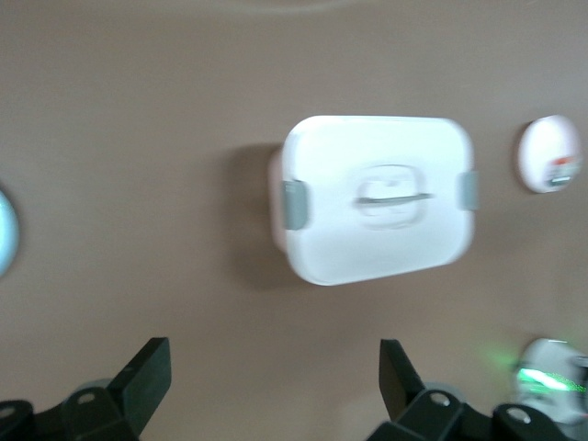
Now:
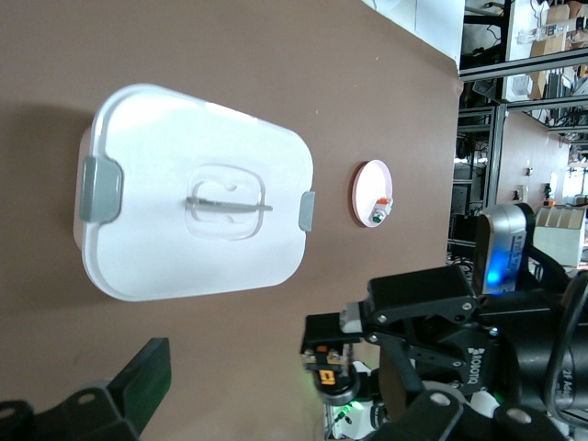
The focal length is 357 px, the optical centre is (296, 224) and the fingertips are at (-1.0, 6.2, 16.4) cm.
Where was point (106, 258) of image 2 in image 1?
[306, 255]
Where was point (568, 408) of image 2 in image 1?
out of view
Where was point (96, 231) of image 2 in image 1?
[297, 237]
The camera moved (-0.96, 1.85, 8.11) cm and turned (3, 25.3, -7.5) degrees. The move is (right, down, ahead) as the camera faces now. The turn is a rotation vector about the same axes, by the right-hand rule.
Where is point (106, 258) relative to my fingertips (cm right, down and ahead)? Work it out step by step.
In image 1: (306, 255)
Lens distortion: small
With the camera's turn undone = (306, 255) rotated by (-3, -25.3, 7.5) degrees = (133, 268)
Disparity in x = 133 − 106 = 27 px
Pixels from centre = 133 − 296 = -163 px
Depth = (focal length × move right − pixels from centre × move ahead) ÷ disparity = (357 × (-0.96) − (-163) × 8.11) ÷ 27 = (-342.72 − (-1321.93)) ÷ 27 = 979.21 ÷ 27 = 36.3 cm
Right of the camera ≈ -19.6 cm
Down from the camera ≈ 3.5 cm
Offset = (right, down, depth) − fingertips = (-19.6, 3.5, 36.3) − (-1.0, 6.2, 16.4) = (-18.6, -2.7, 19.9) cm
Is that point where the fingertips would close? no
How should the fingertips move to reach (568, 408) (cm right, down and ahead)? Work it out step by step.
In image 1: out of view, so can't triangulate
Depth by eye ≈ 20.7 cm
Right of the camera = (x − centre x) × depth ÷ focal length = (568 − 296) × 20.7 ÷ 357 = 15.8 cm
Down from the camera = (y − centre y) × depth ÷ focal length = (408 − 224) × 20.7 ÷ 357 = 10.7 cm
Offset = (right, down, depth) − fingertips = (15.8, 10.7, 20.7) − (-1.0, 6.2, 16.4) = (16.8, 4.5, 4.3) cm
Is that point where the fingertips would close? no
